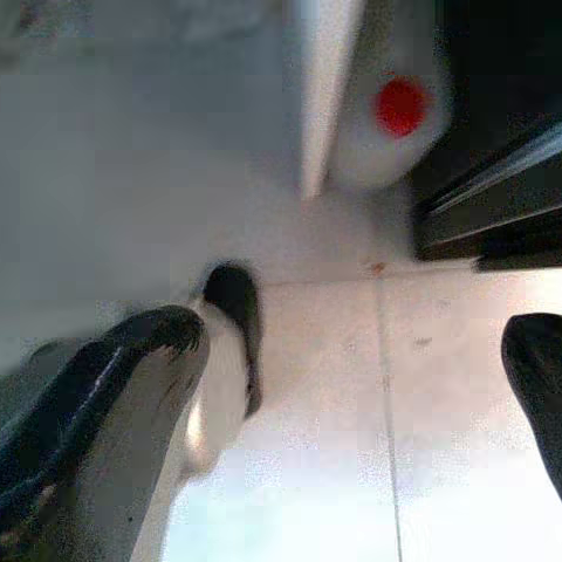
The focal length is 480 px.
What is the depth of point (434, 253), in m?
0.603
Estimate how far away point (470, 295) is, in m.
0.615
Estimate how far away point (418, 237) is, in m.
0.604
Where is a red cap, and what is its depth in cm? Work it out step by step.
Position in the image: (396, 110)
Edge pixels: (387, 132), (413, 81)
Span in pixels = sqrt((413 - 387)**2 + (132 - 81)**2) = 57 px
Actual span ~ 4.4 cm
Distance from the camera = focal length * actual span / span in pixels = 480 * 4.4 / 57 = 37.1 cm
